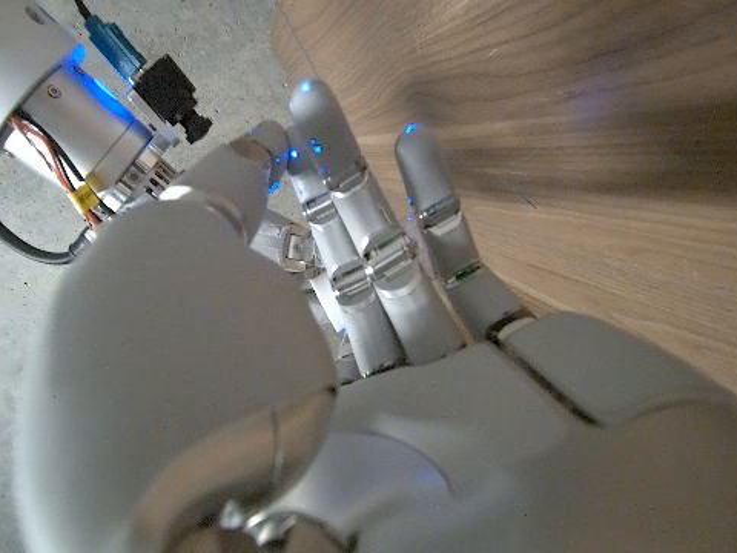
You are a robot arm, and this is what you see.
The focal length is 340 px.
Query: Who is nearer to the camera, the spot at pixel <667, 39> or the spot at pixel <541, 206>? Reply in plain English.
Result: The spot at pixel <667, 39> is in front.
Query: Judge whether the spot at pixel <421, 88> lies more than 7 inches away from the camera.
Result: yep
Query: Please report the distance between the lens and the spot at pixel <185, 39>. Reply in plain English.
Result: It's 26.2 inches away.
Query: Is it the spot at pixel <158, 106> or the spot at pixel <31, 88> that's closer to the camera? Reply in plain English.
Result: The spot at pixel <31, 88>, by the look of it.
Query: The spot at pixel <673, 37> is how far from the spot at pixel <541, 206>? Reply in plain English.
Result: Close to 5.4 inches.
